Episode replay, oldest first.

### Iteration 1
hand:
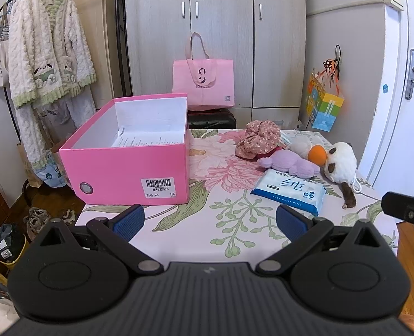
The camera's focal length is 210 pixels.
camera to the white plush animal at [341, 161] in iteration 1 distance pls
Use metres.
0.337 m

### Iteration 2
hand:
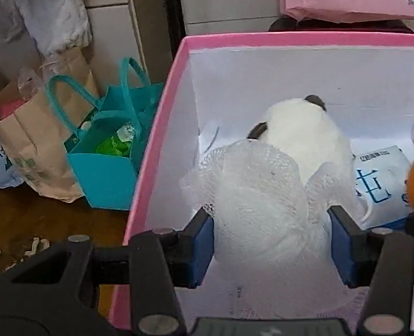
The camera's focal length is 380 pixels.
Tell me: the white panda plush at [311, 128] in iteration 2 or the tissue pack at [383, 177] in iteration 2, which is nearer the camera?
the white panda plush
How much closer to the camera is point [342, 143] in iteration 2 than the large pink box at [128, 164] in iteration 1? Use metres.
0.050 m
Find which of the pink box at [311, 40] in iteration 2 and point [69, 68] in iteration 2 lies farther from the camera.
point [69, 68] in iteration 2
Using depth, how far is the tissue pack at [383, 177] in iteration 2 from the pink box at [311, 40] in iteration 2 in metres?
0.119 m
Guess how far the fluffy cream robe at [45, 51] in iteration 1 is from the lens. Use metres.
0.628 m
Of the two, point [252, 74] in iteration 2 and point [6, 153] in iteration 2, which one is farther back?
point [6, 153] in iteration 2
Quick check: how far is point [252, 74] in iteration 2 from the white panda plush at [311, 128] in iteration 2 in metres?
0.089 m
